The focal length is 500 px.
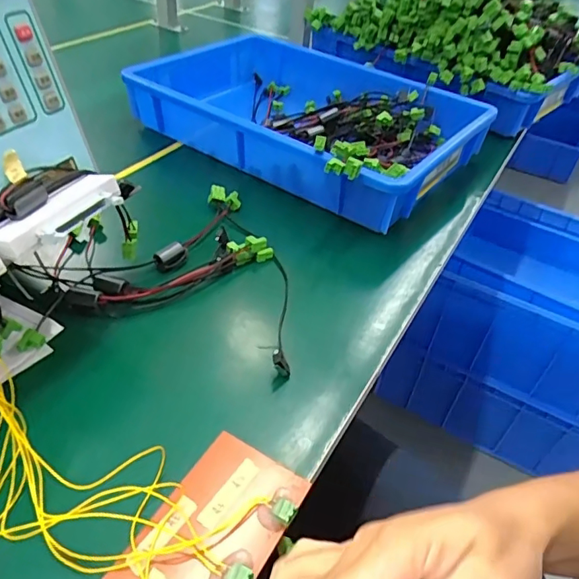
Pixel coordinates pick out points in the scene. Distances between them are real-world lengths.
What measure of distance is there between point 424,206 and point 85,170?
43.5cm

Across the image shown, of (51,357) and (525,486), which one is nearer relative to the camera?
(525,486)

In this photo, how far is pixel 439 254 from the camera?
26.32 inches

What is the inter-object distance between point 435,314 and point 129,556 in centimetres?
85.5

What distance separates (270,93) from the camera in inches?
31.63

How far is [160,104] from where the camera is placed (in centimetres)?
63.5

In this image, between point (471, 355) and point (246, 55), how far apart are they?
723 millimetres

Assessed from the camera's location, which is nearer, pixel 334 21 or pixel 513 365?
pixel 334 21

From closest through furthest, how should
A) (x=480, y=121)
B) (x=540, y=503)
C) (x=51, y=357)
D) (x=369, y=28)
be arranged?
(x=540, y=503), (x=51, y=357), (x=480, y=121), (x=369, y=28)

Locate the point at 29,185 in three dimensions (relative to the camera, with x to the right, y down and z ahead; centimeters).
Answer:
(-17.7, -7.1, 34.4)

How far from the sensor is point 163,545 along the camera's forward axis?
0.30m

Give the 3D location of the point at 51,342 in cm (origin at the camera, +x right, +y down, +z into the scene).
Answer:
(-19.8, 4.4, 42.1)

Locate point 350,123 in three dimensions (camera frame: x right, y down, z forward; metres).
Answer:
(0.084, -0.229, 0.698)

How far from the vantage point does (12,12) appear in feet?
1.07

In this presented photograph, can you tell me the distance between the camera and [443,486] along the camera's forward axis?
1.30 metres

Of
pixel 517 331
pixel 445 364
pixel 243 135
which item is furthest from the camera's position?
pixel 445 364

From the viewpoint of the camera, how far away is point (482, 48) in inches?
28.17

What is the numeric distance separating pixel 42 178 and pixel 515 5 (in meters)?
0.69

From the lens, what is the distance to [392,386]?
120.0 centimetres

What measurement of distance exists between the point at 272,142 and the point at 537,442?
93.7 centimetres

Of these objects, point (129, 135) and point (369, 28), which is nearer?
point (129, 135)

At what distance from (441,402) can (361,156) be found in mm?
831

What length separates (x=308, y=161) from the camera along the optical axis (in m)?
0.54
